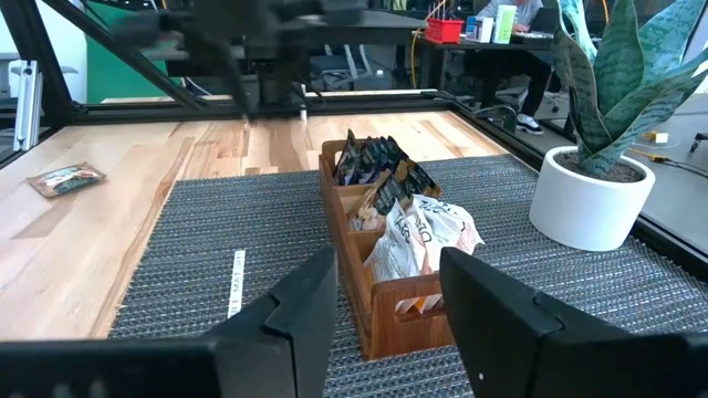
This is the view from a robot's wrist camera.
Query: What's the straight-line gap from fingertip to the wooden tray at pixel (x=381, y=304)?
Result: Looks like 11.9 centimeters.
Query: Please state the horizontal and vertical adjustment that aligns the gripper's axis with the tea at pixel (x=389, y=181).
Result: To line the gripper up with the tea at pixel (x=389, y=181) in its own frame, it should move 1.8 centimeters right and 4.6 centimeters down.
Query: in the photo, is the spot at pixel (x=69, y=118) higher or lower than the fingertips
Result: In the photo, the spot at pixel (x=69, y=118) appears higher than the fingertips.
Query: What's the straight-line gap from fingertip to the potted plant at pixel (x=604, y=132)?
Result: Looks like 30.2 centimeters.
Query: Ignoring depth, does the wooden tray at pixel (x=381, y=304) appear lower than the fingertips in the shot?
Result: Yes.
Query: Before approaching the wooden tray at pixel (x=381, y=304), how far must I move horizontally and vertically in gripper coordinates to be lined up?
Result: Move the gripper 0.3 centimeters right and 8.1 centimeters down.
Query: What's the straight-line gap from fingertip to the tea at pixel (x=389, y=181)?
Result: Looks like 22.8 centimeters.
